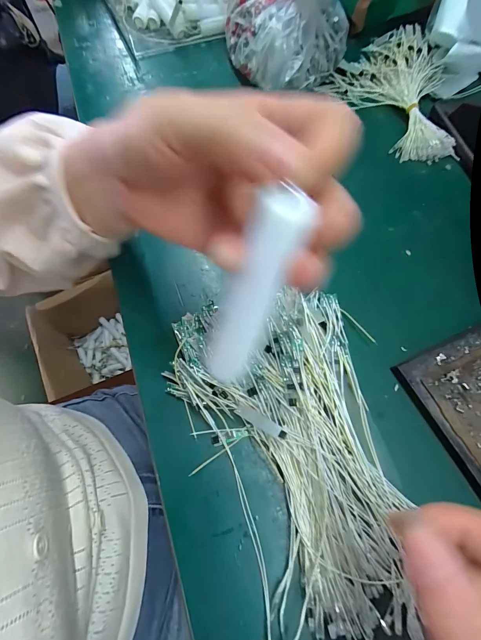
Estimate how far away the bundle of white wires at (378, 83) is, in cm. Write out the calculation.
Opposite edges: (342, 59), (458, 159)
Real size ≈ 18.4 cm
Size in pixels = sqrt((458 - 342)^2 + (159 - 59)^2) = 153 px
Focal length ≈ 310 px
Distance from the camera = focal length * real size / size in pixels = 310 * 18.4 / 153 = 37.3 cm
